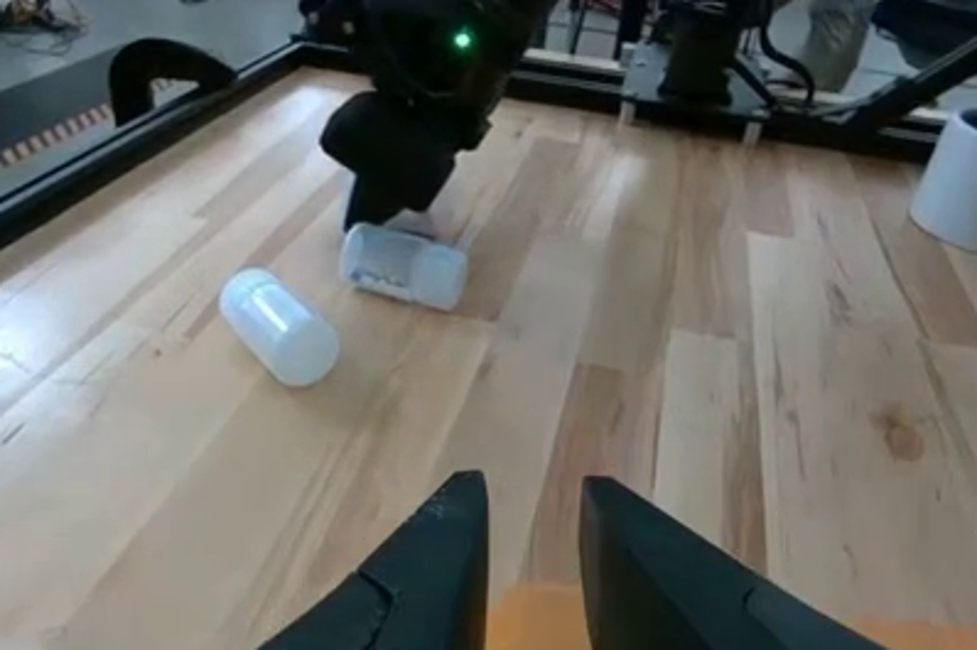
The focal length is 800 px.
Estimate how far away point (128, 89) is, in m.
0.67
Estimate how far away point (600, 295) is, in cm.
46.5
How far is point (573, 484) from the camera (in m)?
0.33
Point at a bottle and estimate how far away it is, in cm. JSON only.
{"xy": [281, 327], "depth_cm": 35.7}
